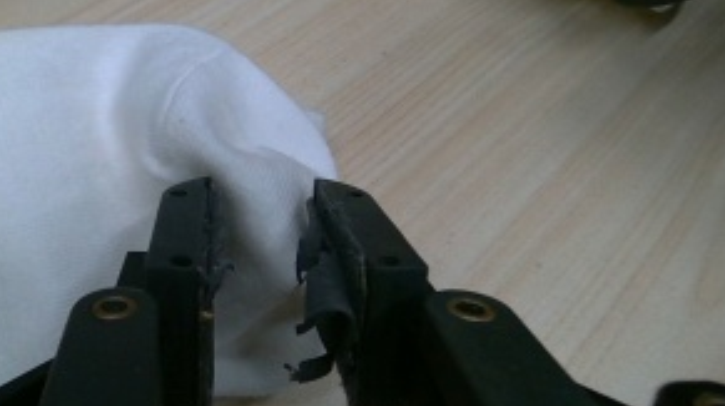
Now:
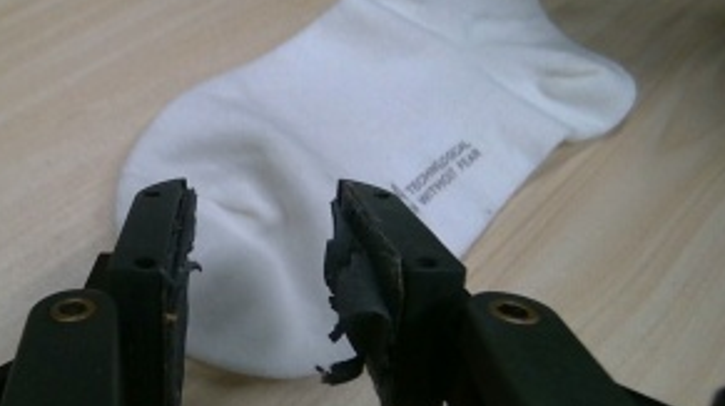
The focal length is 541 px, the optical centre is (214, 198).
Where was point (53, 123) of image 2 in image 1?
out of view
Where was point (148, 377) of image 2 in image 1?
on the gripper
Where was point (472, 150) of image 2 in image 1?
hidden
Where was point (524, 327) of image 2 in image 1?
on the gripper
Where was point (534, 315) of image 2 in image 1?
on the gripper
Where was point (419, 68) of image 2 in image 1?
hidden
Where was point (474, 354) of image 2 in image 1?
on the gripper
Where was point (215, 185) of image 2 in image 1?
out of view
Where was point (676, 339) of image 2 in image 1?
out of view
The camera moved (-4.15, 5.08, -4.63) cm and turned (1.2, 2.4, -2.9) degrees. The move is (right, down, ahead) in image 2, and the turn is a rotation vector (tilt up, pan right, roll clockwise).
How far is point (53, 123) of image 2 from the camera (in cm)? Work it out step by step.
In image 1: out of view, so can't triangulate
Estimated depth ≈ 14.4 cm
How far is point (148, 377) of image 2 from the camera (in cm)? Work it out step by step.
In image 1: it moves with the camera, so can't triangulate
Estimated depth ≈ 7.2 cm
